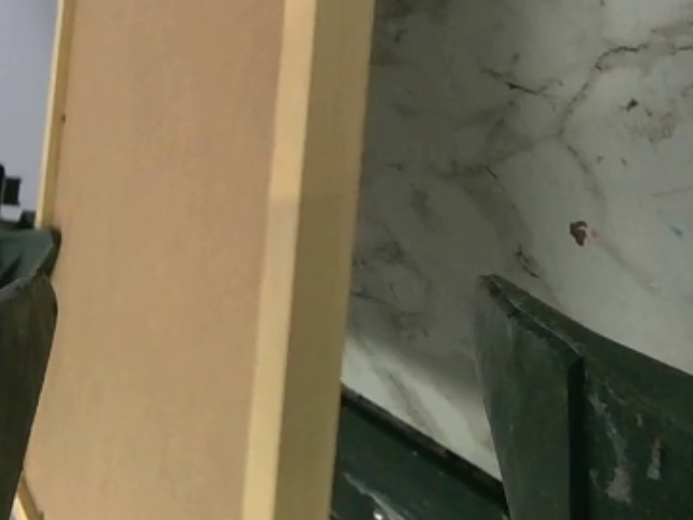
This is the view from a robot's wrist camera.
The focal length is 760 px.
Operator: In this image, which is closer: the spot at (332, 376) or the spot at (447, 58)? Answer in a sentence.
Robot: The nearer one is the spot at (332, 376).
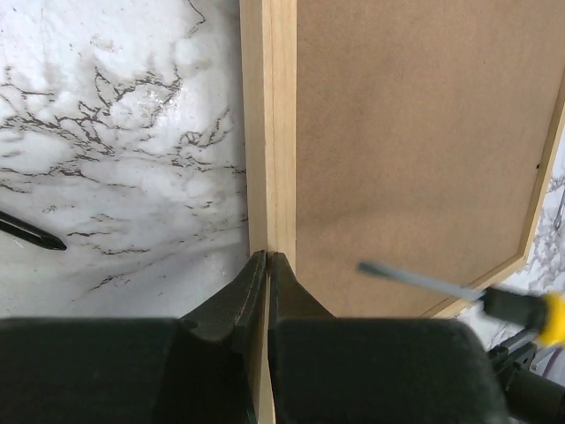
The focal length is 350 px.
Operator: In this image, which is closer: the spot at (115, 24) or the spot at (478, 189)? Answer in a sentence.
Robot: The nearer one is the spot at (115, 24).
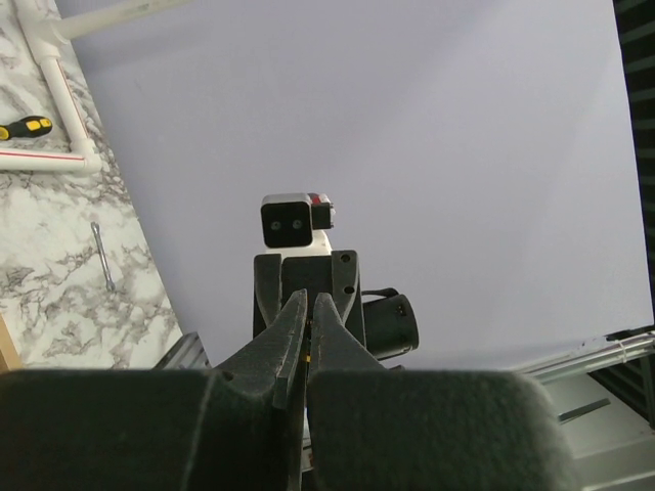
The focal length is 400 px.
Operator: In this image, which is closer: the spot at (92, 153) or the spot at (350, 302)? Answer in a sentence.
Robot: The nearer one is the spot at (350, 302).
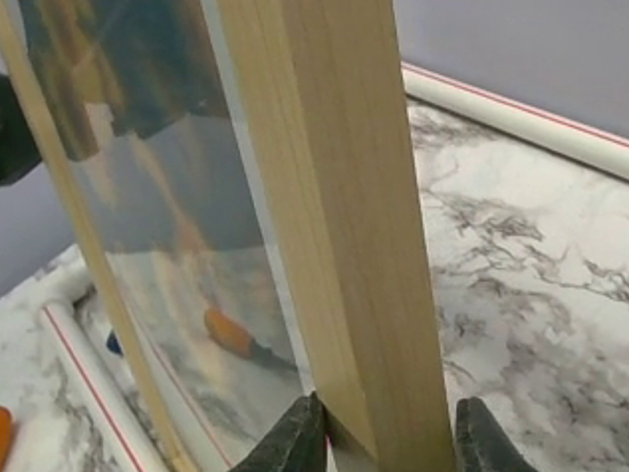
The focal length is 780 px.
Operator: In this image, which is closer: the spot at (110, 381) or the spot at (175, 38)? Answer in a sentence.
Robot: The nearer one is the spot at (175, 38).
